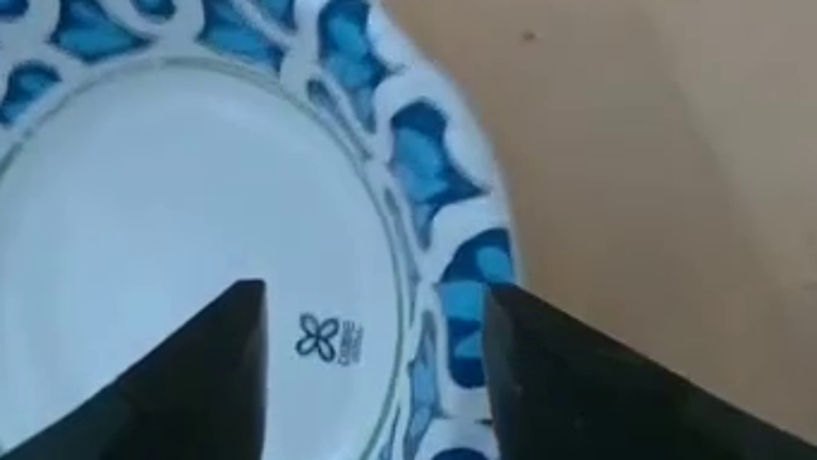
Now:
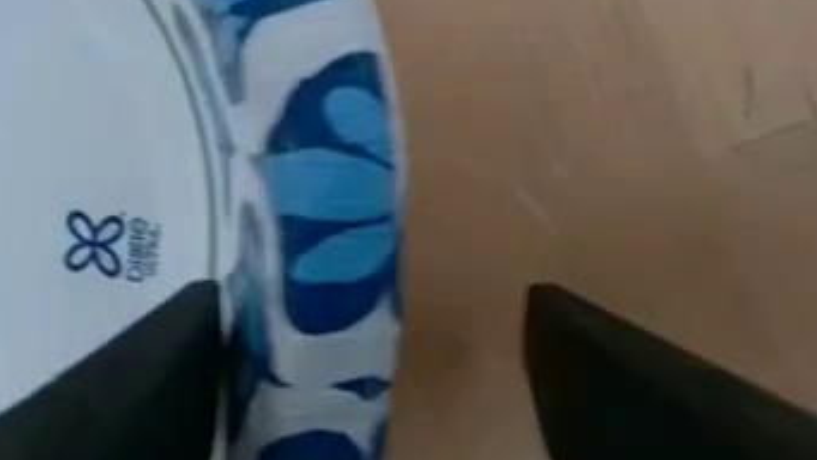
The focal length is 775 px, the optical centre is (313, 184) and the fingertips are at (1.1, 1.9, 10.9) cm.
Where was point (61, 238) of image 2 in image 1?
[295, 331]
